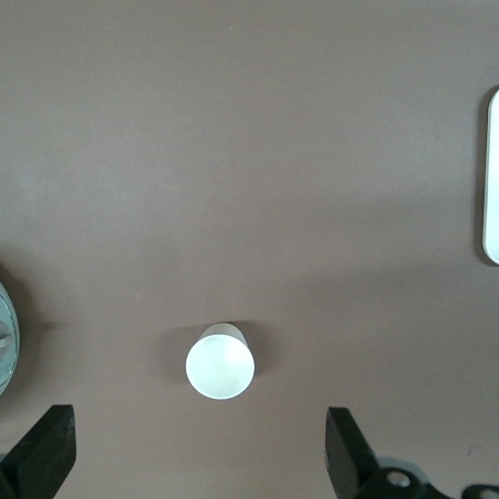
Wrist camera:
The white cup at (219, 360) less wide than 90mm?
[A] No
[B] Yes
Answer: [B]
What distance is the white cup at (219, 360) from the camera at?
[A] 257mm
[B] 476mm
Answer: [B]
